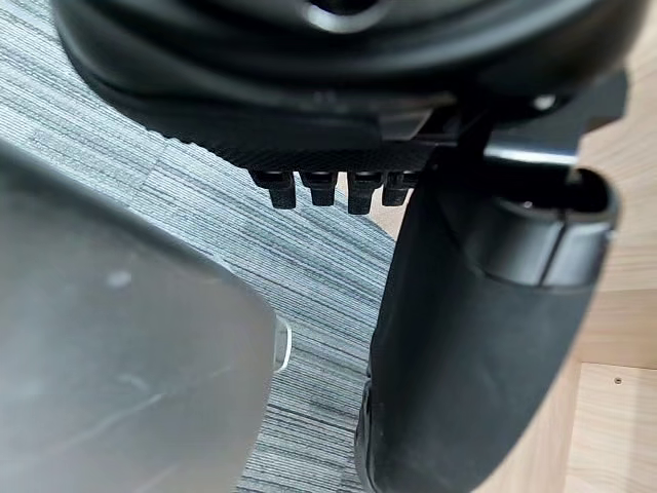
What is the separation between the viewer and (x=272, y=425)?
48.1 cm

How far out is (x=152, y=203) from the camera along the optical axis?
45.7 centimetres

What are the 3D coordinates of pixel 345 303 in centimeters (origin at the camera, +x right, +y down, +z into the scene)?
(0.7, 7.9, 56.6)

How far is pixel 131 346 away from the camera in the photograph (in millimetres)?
96

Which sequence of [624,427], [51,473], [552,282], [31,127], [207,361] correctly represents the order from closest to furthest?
[552,282]
[51,473]
[207,361]
[31,127]
[624,427]

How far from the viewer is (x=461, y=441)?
0.06 meters

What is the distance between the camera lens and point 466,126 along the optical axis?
52 millimetres

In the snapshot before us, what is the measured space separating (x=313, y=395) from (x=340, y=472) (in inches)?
5.40

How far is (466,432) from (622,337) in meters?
0.59

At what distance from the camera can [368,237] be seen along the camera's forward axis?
0.61 metres

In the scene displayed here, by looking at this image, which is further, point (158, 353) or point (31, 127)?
point (31, 127)

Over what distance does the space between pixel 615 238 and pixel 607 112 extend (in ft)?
1.25

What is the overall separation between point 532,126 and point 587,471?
0.77 metres

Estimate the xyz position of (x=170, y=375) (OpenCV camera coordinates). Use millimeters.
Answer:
(-59, 40, 106)

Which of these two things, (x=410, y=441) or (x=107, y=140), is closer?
(x=410, y=441)

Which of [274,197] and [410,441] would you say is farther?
[274,197]

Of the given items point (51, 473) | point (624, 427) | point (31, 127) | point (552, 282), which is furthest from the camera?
point (624, 427)

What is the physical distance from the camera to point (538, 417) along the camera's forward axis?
583 mm

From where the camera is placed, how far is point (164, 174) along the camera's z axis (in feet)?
1.54

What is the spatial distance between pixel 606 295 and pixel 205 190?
0.60m

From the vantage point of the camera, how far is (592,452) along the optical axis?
21.66 inches

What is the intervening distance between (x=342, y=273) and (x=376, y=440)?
50.3cm

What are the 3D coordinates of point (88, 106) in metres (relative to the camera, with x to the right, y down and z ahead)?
(-0.366, -0.224, 0.440)
